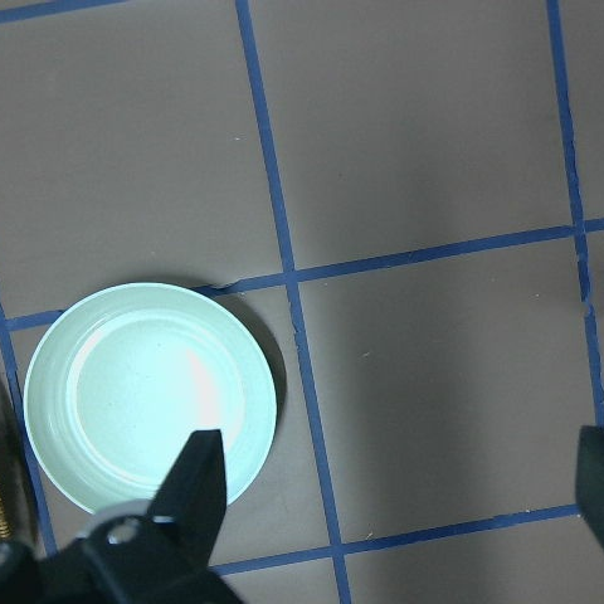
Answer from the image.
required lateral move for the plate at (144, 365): left
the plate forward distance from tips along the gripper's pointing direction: 0.288 m
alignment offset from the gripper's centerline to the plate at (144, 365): left by 0.185 m / down by 0.074 m
